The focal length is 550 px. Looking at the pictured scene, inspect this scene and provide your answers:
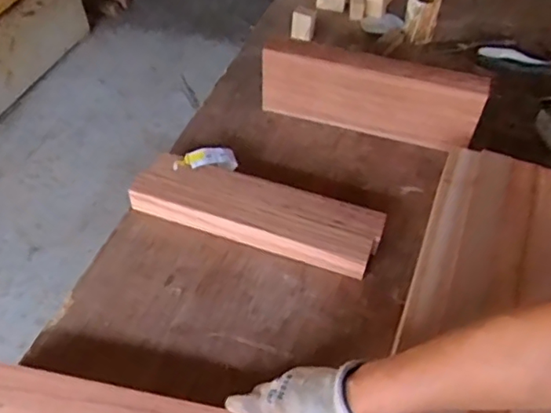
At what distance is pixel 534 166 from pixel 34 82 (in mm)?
1788

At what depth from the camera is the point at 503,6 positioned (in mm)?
1131

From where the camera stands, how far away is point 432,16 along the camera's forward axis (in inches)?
40.82

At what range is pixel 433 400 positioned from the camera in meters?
0.50

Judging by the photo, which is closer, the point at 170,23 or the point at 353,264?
the point at 353,264

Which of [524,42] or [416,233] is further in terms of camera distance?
[524,42]

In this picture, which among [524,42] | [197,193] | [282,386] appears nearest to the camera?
[282,386]

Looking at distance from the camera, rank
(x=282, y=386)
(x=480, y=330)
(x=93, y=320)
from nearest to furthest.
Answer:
(x=480, y=330)
(x=282, y=386)
(x=93, y=320)

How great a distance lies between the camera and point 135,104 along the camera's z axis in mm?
1989

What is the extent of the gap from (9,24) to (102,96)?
36.4 centimetres

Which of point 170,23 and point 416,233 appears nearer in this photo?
point 416,233

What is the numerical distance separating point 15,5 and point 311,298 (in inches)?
62.24

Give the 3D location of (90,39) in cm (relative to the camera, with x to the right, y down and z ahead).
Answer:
(-69.9, -62.9, 211.2)

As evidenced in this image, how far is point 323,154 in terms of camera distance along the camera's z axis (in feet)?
3.07

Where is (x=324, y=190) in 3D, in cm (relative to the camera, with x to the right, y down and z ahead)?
(8.1, -2.6, 91.2)

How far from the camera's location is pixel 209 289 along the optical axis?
787mm

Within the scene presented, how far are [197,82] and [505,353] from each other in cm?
164.8

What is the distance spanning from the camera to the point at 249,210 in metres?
0.82

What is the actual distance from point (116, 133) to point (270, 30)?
39.25 inches

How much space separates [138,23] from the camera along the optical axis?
2.18 metres

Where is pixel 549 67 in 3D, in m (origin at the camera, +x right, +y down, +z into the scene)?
(0.507, -0.256, 1.033)

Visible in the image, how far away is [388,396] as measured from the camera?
1.708 ft

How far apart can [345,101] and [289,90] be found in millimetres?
99
